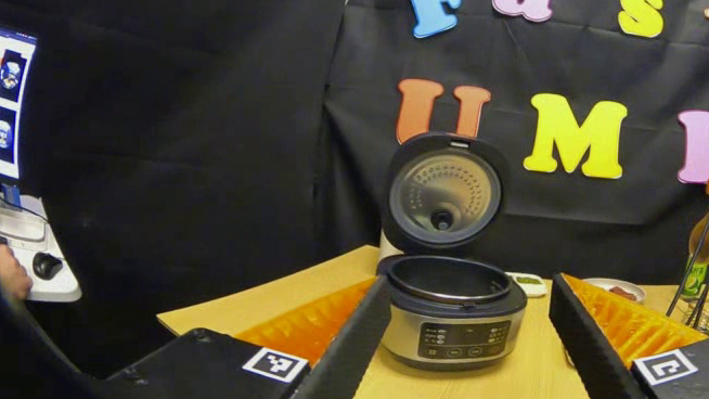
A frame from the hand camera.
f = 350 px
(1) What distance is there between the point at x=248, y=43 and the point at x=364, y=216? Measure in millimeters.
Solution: 751 mm
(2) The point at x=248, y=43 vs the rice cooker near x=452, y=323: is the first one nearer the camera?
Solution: no
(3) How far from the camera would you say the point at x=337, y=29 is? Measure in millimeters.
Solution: 1173 mm
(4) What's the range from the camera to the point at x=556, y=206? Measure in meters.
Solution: 0.983 m
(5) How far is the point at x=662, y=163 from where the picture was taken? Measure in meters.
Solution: 0.794 m
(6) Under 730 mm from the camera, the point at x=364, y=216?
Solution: no
